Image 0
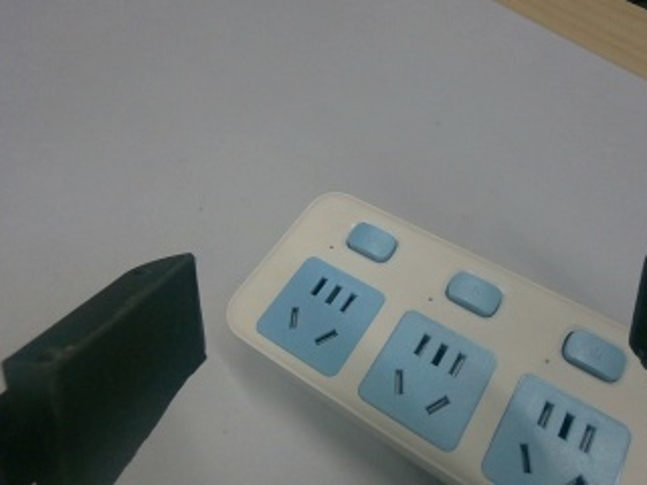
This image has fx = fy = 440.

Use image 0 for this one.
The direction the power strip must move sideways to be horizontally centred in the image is left.
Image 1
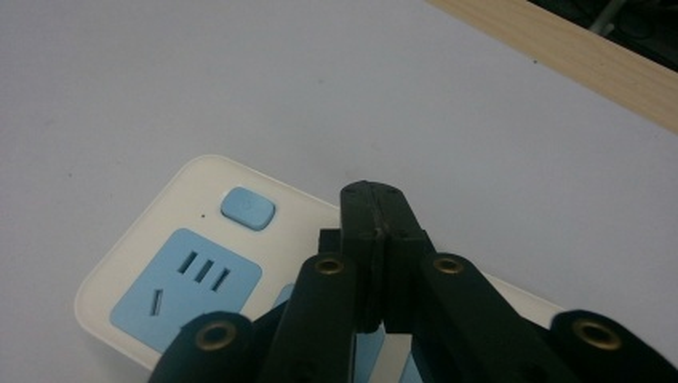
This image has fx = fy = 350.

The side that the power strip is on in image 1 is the left.
